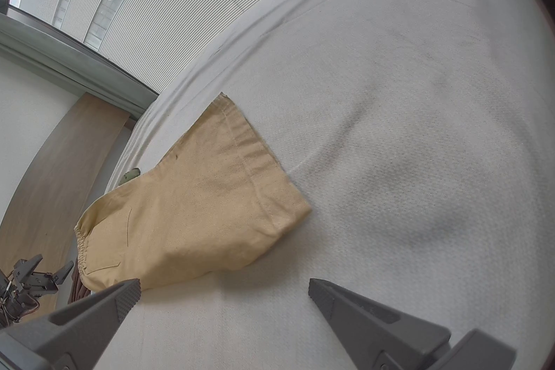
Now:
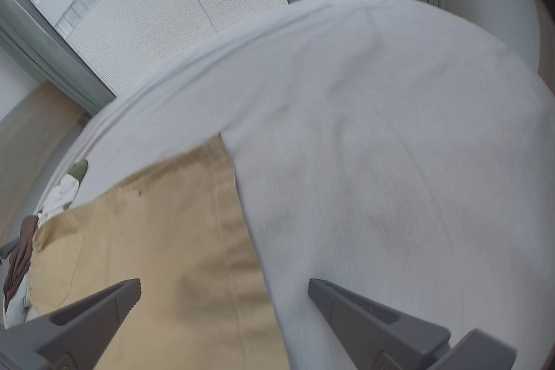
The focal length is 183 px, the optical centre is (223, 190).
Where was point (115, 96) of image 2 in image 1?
[158, 94]
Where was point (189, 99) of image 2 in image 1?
[255, 76]
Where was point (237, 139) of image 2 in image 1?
[384, 133]
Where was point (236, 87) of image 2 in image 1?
[328, 48]
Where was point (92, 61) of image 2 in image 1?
[127, 64]
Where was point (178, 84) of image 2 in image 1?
[230, 62]
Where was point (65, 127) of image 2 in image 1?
[114, 134]
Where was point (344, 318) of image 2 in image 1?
on the gripper
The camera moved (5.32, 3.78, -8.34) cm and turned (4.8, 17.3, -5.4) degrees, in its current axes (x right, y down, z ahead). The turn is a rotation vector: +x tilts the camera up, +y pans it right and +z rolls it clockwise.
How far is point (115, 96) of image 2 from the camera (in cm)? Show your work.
In image 1: (158, 94)
Lens distortion: too large to triangulate
Depth: about 113.0 cm
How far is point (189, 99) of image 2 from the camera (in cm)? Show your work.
In image 1: (255, 76)
Lens distortion: too large to triangulate
Depth: about 33.1 cm
